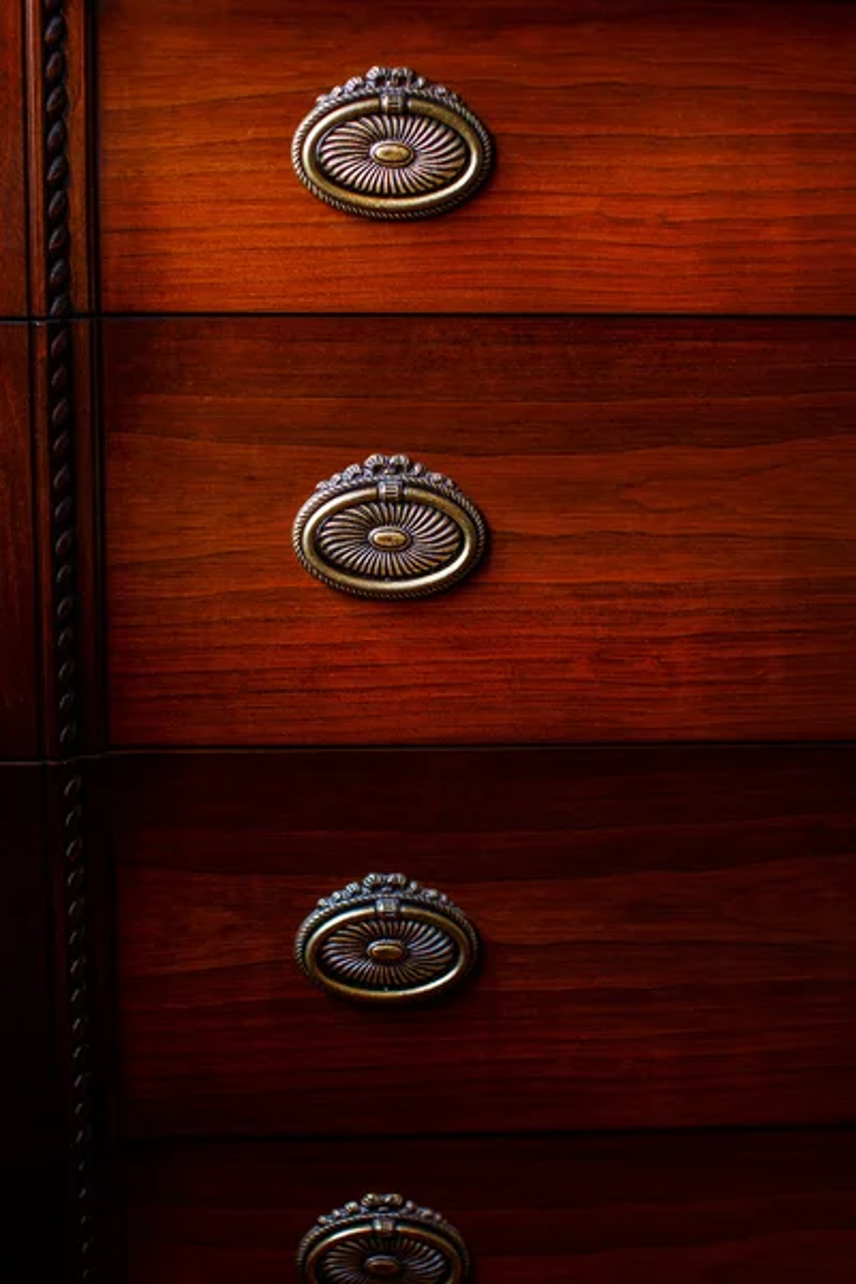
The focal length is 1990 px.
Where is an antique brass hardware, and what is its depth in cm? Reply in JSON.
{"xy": [392, 146], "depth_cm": 74.6}
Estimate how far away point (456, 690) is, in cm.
77.4
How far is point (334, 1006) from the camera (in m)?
0.79
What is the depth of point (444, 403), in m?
0.76
